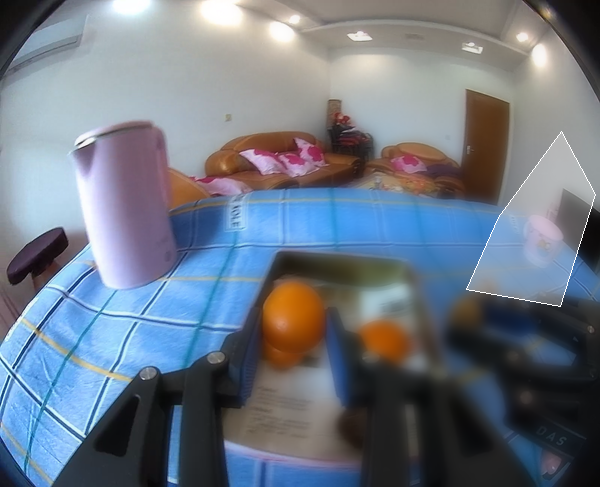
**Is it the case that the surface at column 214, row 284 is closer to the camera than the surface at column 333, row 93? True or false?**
true

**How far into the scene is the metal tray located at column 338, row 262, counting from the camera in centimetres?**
25

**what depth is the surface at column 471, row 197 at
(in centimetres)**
307

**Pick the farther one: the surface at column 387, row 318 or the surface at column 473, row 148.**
surface at column 473, row 148

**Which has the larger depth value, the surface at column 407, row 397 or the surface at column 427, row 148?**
surface at column 427, row 148

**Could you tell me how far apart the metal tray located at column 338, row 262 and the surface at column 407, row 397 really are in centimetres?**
19

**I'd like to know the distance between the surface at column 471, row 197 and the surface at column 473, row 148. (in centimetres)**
89

